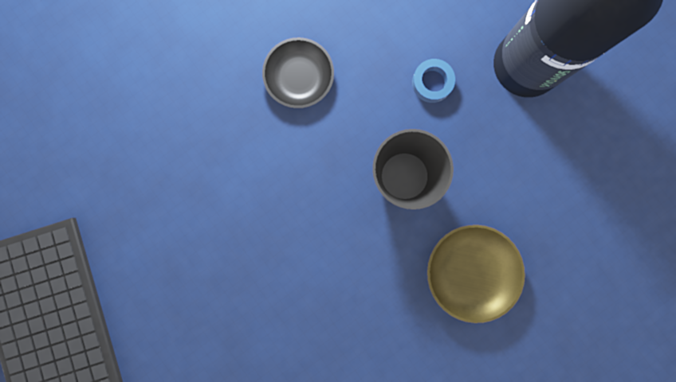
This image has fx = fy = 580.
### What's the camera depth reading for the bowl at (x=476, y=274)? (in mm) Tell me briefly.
Roughly 713 millimeters from the viewpoint.

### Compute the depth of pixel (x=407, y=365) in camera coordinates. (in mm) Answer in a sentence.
I'd say 708 millimeters.

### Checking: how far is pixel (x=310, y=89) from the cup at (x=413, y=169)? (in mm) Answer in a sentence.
My estimate is 164 millimeters.

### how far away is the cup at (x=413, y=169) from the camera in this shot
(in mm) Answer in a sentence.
I'd say 723 millimeters.

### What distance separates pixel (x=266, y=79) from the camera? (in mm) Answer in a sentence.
The camera is 720 millimeters from pixel (x=266, y=79).

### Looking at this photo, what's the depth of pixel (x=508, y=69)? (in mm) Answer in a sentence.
The depth is 690 millimeters.

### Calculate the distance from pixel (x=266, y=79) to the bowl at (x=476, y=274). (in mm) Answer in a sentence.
It's about 355 millimeters.

